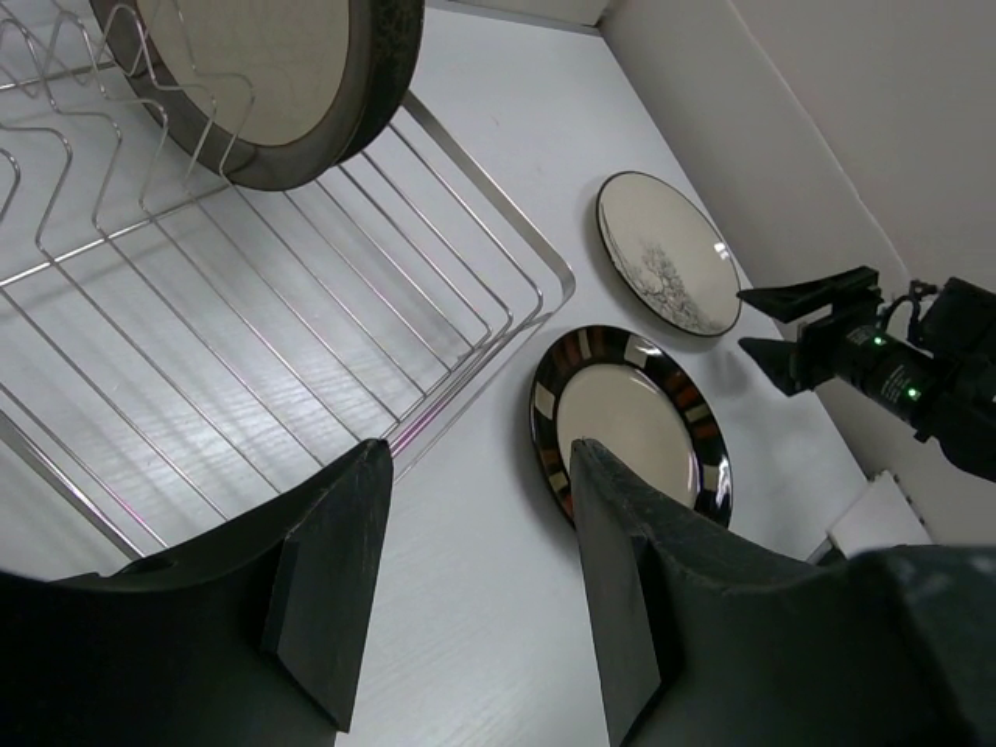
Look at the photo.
the rack located at (x=209, y=335) side-to-side offset from the gripper axis - 7 inches to the left.
the black plate located at (x=589, y=346) left-right relation to gripper - Right.
the black plate located at (x=589, y=346) along-axis offset from the fingertips - 11 inches.
forward TCP travel left to the rack located at (x=209, y=335) - 7 inches.
